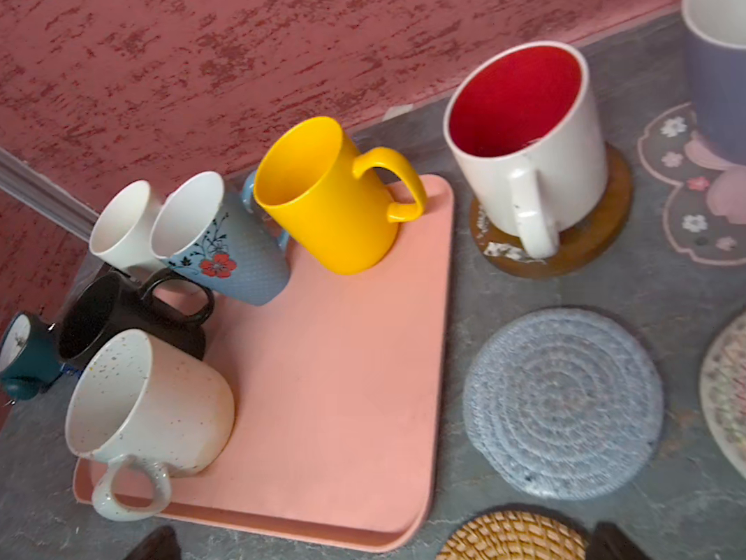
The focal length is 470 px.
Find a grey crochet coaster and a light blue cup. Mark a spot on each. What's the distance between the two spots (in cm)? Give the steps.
Grey crochet coaster: at (563, 390), depth: about 27.0 cm
Light blue cup: at (209, 235), depth: about 36.2 cm
Gap in the image plane: about 25.1 cm
Depth gap = 36.2 - 27.0 = 9.2 cm
Straight-line distance = sqrt(gap in the image plane^2 + depth gap^2) = sqrt(25.1^2 + 9.2^2) = 26.7 cm
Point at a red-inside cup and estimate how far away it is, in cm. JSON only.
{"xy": [517, 98], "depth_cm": 31.0}
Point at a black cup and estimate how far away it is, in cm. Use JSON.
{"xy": [116, 305], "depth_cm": 39.3}
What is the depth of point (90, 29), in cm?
48.7
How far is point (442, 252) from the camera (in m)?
0.36
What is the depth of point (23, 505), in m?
0.51
